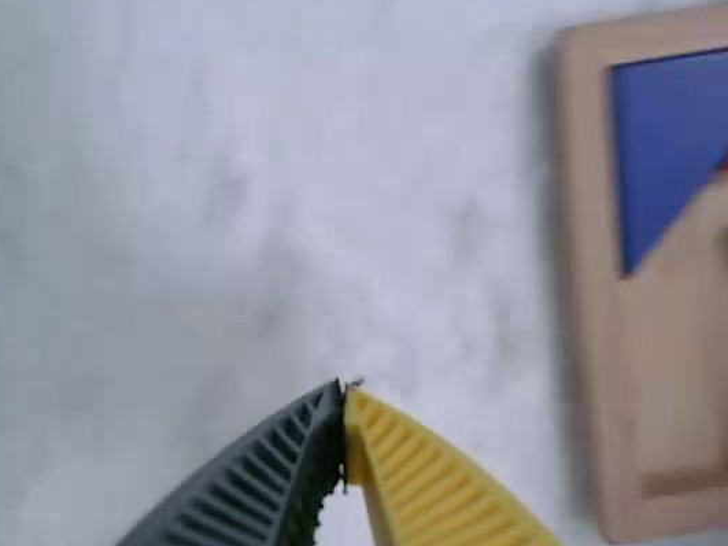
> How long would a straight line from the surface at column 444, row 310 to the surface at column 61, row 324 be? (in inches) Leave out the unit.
3.5
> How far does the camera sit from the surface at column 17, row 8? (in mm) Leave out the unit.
138
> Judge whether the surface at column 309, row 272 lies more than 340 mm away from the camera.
no
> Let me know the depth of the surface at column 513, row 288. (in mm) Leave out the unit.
141
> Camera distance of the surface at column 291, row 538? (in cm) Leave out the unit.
9.1
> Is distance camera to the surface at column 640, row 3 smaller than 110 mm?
no
